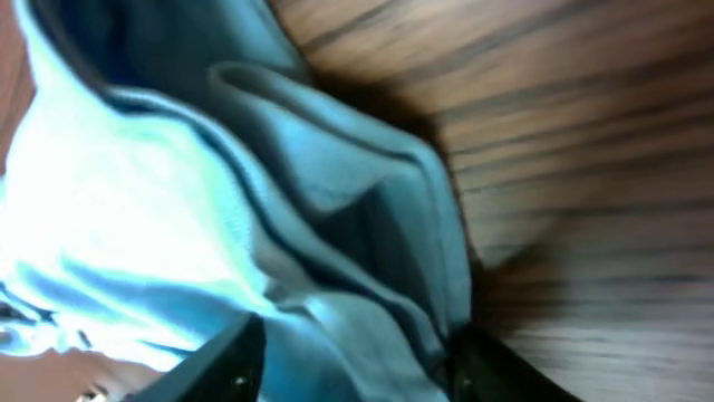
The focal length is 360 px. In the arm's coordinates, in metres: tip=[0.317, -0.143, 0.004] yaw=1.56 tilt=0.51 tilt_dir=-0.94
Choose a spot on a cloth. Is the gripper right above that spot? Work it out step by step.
Cloth: at (214, 200)
Where the gripper would land: (353, 332)
Gap right in the picture: about -0.033 m
Gap up in the picture: about 0.036 m
Picture right, in the arm's axes = (cos(yaw), sin(yaw)) = (cos(1.56), sin(1.56)) = (0.011, 1.000)
Picture up, in the arm's axes = (-sin(yaw), cos(yaw)) = (-1.000, 0.011)
Move = gap right * picture right + gap up * picture up = -0.033 * (0.011, 1.000) + 0.036 * (-1.000, 0.011) = (-0.036, -0.033) m
Target = tip + move = (0.317, -0.143) + (-0.036, -0.033) = (0.281, -0.176) m
Distance to move = sqrt((-0.036)^2 + (-0.033)^2) = 0.049 m
Lined up (within 0.02 m)? 0.049 >= 0.02, so no
